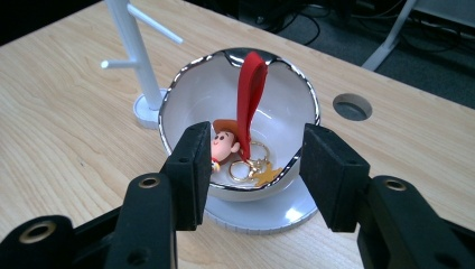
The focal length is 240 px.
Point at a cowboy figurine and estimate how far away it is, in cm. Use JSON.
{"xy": [224, 144], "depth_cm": 22.7}
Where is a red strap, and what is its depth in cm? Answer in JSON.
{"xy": [252, 74], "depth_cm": 17.3}
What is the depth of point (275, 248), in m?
0.220
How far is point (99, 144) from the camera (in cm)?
29.5
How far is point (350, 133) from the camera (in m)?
0.294
